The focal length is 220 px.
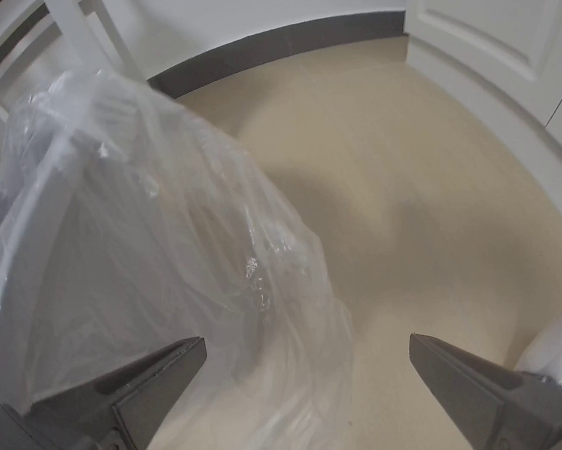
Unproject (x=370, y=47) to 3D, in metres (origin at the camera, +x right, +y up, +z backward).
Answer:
(0.259, 0.545, -0.532)

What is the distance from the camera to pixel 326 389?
192 millimetres

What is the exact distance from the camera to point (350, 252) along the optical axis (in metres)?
0.260

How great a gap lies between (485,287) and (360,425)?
0.210m

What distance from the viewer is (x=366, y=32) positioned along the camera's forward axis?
1.751 ft

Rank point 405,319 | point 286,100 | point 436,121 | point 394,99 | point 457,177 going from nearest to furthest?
point 405,319, point 457,177, point 436,121, point 394,99, point 286,100

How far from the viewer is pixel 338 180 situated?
315mm

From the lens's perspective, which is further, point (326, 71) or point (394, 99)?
point (326, 71)

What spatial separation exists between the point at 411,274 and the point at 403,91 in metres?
0.401

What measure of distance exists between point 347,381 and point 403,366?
0.197 ft

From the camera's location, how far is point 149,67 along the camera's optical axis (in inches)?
19.95

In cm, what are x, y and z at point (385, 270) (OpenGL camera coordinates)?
(12.1, -5.3, -23.8)

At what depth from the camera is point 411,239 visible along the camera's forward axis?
0.247m

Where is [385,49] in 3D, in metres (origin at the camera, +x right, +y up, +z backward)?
(0.298, 0.526, -0.510)

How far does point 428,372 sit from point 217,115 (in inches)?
22.33

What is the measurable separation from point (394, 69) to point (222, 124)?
1.455ft

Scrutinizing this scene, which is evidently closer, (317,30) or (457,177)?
(457,177)

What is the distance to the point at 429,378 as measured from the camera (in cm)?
6.7

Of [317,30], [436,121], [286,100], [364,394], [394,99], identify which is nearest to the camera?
[364,394]

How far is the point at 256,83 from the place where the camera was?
0.527m

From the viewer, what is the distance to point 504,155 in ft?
0.861

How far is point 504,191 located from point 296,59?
0.613 meters

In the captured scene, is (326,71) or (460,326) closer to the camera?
(460,326)
